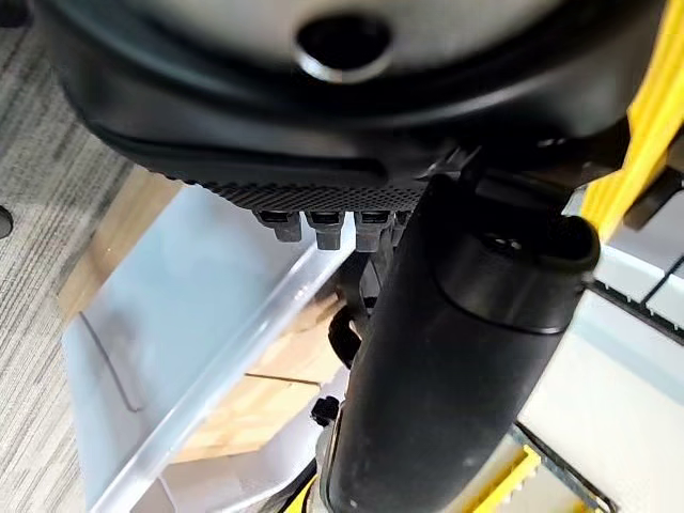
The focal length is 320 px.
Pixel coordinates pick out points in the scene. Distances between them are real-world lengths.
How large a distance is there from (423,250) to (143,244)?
1.861 ft

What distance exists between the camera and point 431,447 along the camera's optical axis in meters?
0.08

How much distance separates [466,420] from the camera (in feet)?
0.25

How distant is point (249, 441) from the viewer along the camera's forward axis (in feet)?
2.06

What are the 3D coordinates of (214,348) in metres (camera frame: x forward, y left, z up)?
(0.324, 0.141, -0.075)

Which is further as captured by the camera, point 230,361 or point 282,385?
point 282,385

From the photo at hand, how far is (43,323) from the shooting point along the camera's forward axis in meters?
0.69

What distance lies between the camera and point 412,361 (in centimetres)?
7.6

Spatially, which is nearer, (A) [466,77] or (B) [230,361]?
(A) [466,77]

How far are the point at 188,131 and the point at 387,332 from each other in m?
0.06

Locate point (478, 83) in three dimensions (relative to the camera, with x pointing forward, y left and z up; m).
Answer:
(0.050, -0.019, 0.030)

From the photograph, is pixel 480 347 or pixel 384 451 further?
pixel 384 451

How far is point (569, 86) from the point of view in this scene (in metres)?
0.05

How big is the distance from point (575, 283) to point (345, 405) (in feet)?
0.24

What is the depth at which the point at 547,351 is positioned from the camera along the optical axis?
0.07 meters

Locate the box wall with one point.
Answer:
[204,290]

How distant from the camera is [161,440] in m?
0.32

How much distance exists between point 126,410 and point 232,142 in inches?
16.28
